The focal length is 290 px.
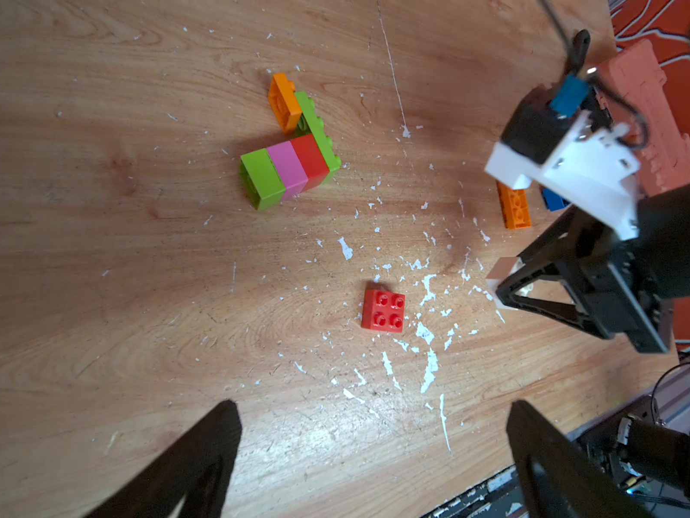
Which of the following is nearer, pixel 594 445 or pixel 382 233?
pixel 382 233

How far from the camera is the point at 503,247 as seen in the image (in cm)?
33.7

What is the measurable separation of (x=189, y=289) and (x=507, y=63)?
471 millimetres

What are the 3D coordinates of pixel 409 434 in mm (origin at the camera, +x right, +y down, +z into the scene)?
(60, 150, 265)

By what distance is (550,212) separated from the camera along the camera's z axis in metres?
0.38

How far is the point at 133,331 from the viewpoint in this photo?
204mm

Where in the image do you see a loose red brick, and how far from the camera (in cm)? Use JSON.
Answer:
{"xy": [382, 310], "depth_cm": 24.8}

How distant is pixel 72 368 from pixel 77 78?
0.17 metres

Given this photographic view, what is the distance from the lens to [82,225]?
0.659 ft

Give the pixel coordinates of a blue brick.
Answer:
[553, 200]

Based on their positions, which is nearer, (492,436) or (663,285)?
(663,285)

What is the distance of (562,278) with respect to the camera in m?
0.19

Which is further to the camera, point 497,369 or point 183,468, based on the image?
point 497,369

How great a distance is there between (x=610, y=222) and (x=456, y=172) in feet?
0.58

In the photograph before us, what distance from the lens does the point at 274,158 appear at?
0.22 meters

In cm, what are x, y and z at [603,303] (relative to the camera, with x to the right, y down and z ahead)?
(16.4, 2.6, 16.9)

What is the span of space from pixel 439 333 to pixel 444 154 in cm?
18.7

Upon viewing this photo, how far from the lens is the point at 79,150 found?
205 millimetres

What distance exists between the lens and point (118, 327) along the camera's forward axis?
201 mm
